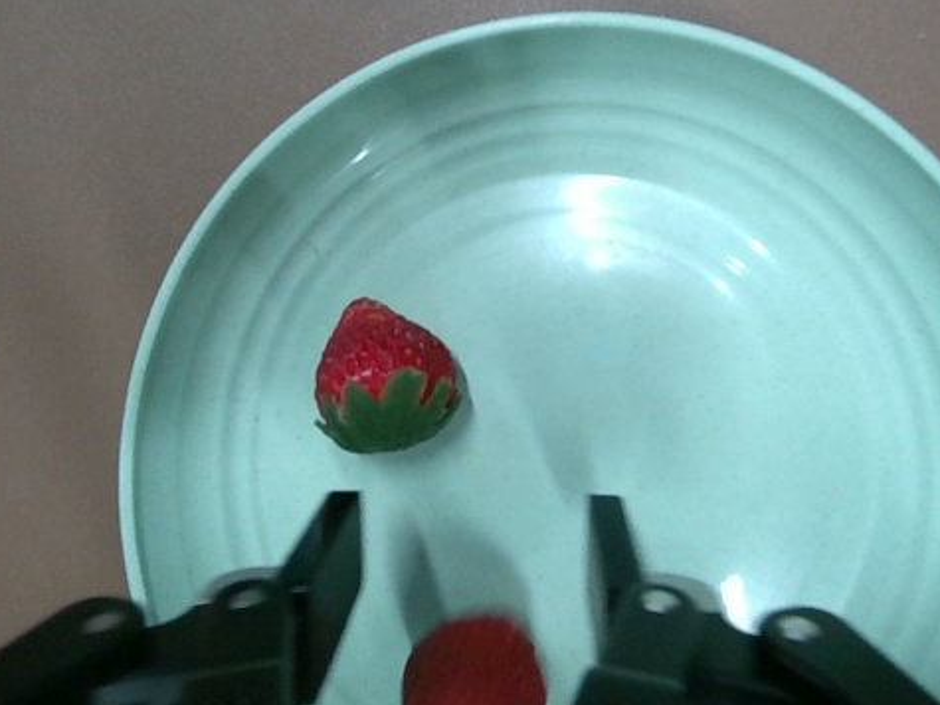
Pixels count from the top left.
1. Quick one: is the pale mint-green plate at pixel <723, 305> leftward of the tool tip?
no
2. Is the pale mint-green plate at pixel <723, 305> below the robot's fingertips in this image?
no
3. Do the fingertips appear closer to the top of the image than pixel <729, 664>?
yes
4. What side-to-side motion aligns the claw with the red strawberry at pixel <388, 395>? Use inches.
0.7 inches to the left
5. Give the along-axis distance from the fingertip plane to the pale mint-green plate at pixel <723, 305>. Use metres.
0.016 metres
